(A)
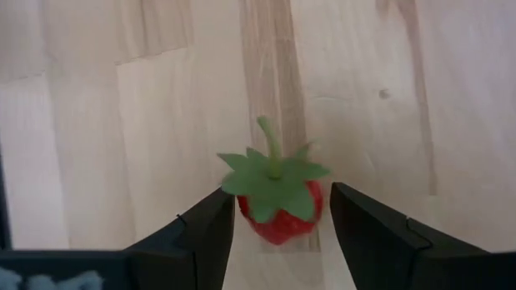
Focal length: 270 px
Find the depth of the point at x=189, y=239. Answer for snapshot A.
around 6.2 centimeters
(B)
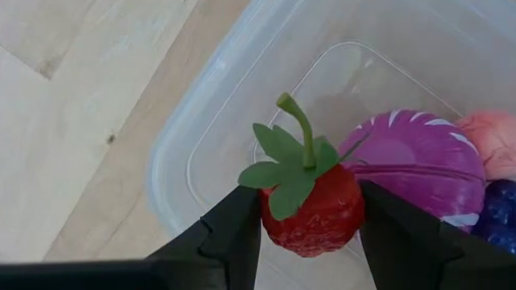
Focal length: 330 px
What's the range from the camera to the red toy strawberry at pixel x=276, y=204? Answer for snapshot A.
around 9.5 centimeters
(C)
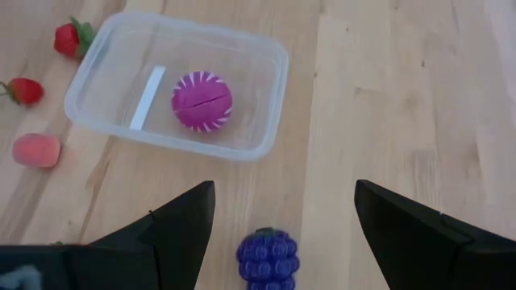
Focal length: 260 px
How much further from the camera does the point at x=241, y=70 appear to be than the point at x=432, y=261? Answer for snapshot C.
around 22.7 centimeters
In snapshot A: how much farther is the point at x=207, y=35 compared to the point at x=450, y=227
around 2.3 centimeters
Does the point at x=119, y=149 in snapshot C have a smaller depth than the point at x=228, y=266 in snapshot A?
no
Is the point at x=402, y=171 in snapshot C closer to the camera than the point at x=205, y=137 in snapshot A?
no
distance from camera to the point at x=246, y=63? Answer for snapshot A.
around 12.3 centimeters
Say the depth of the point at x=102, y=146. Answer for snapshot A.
around 14.5 centimeters
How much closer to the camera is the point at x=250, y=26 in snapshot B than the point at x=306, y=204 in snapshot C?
9.1 centimeters
